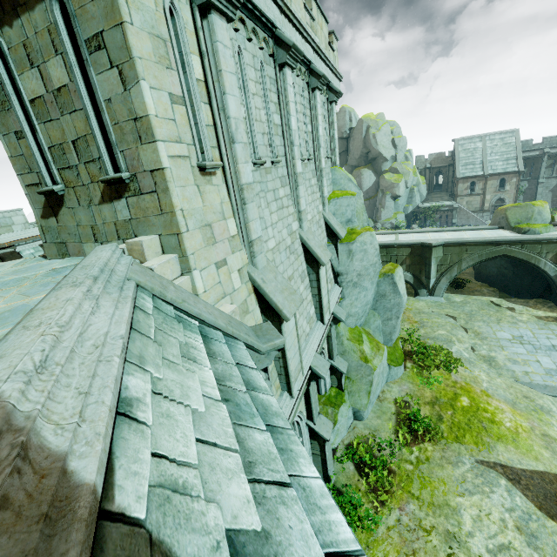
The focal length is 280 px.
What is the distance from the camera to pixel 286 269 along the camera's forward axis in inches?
302

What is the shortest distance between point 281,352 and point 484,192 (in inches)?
2109

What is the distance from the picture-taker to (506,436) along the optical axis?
11102 mm

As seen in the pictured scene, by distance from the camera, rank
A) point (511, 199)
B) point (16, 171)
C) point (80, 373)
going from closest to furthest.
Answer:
point (80, 373) → point (16, 171) → point (511, 199)

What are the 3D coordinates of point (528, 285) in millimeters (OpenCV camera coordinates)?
(18881, 558, 21016)

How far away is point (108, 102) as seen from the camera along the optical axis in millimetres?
3852

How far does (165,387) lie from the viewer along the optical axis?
1.96 meters

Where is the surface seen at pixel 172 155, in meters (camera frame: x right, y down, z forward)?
(-1.54, -1.80, 4.06)

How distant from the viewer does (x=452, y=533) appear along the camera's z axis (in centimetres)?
881

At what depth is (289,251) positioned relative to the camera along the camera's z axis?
26.1 feet

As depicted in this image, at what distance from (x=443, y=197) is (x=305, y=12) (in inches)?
1957

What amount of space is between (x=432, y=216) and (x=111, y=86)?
52340 mm

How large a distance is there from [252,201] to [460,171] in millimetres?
52831

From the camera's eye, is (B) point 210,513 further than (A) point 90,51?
No

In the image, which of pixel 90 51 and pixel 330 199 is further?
pixel 330 199

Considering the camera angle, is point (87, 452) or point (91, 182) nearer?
point (87, 452)

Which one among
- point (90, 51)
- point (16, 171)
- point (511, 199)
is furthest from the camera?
point (511, 199)

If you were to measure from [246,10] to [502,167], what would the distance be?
53279 mm

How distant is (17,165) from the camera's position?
5055 millimetres

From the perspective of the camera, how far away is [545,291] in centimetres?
2095

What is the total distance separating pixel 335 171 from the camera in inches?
528

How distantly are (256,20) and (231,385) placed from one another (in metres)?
7.61

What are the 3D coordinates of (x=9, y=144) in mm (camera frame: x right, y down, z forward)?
(-4764, -2363, 4926)
